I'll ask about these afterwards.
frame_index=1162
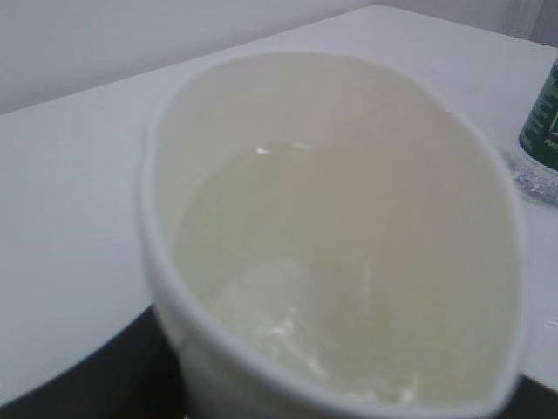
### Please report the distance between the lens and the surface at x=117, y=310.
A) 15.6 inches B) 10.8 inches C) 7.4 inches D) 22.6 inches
C) 7.4 inches

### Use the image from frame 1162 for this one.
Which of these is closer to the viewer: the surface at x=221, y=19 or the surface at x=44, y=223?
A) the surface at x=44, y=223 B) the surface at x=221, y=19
A) the surface at x=44, y=223

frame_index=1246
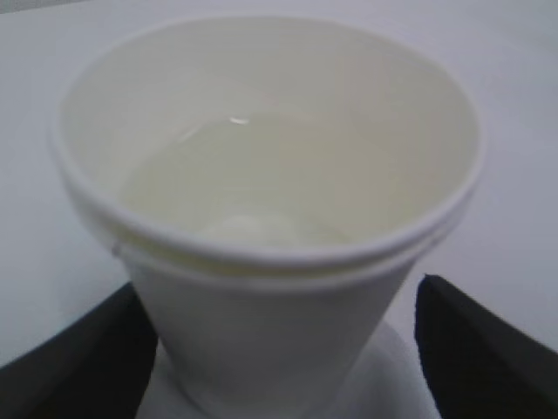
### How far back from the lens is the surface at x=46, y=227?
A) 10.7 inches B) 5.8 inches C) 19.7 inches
B) 5.8 inches

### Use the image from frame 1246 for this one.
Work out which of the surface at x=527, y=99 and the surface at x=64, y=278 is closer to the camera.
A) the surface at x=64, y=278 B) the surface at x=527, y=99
A) the surface at x=64, y=278

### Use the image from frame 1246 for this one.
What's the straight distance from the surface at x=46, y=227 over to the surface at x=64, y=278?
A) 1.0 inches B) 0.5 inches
A) 1.0 inches

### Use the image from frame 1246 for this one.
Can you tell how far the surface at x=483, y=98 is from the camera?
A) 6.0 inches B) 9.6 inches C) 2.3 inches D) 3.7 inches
B) 9.6 inches

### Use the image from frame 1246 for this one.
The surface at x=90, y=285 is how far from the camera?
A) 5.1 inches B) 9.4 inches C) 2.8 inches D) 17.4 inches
A) 5.1 inches

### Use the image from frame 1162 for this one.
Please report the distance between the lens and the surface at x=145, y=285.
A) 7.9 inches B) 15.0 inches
A) 7.9 inches

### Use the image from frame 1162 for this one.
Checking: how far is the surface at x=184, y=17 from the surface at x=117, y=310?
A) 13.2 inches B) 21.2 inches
A) 13.2 inches

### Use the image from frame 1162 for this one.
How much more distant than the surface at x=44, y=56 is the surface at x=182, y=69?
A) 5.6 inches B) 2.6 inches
B) 2.6 inches

